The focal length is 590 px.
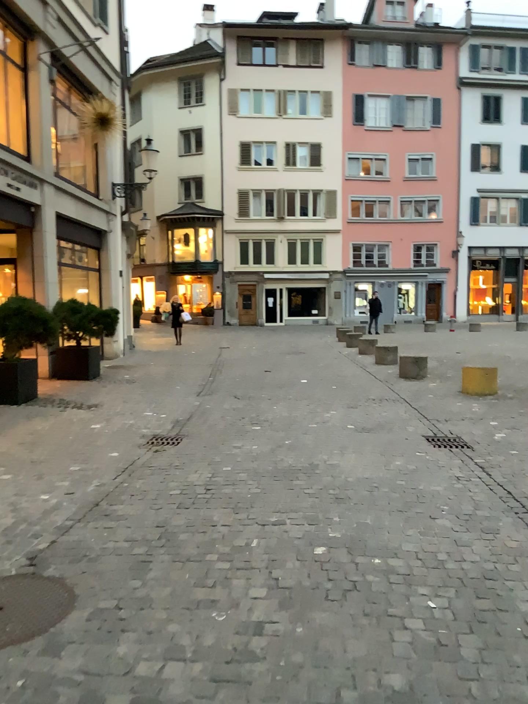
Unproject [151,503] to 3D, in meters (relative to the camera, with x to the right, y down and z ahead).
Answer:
(-0.81, 1.15, 4.25)

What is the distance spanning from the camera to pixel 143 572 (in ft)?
10.2

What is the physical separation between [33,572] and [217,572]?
1.02 metres

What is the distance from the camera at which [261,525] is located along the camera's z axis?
12.3 feet

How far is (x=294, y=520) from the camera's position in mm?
3832

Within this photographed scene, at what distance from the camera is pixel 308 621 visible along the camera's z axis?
256 cm

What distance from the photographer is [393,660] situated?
2268 millimetres

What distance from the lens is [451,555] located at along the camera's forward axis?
3258 millimetres

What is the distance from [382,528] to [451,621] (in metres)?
1.12

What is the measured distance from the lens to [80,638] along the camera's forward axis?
251 cm

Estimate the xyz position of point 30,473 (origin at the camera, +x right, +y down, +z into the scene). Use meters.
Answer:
(-1.97, 1.09, 4.97)

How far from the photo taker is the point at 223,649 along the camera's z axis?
2367 mm

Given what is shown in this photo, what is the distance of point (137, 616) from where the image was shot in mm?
2664

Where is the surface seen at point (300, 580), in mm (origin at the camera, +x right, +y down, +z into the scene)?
(186, 1190, 2963)
